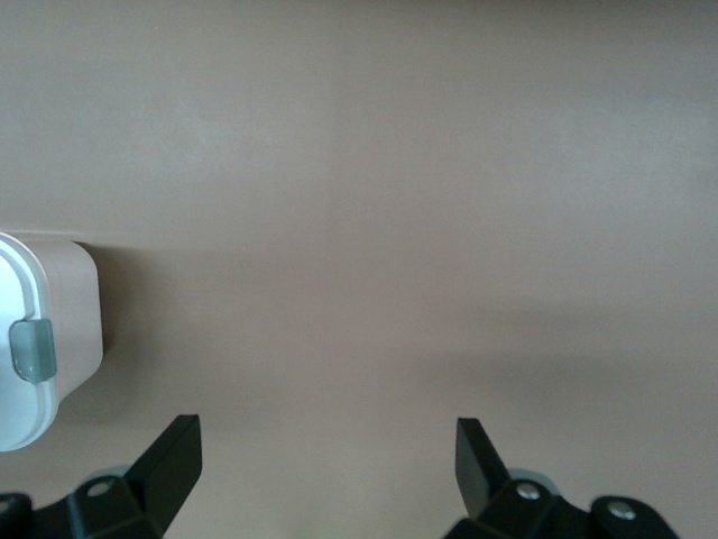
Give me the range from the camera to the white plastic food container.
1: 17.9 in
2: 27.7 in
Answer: 1: 17.9 in
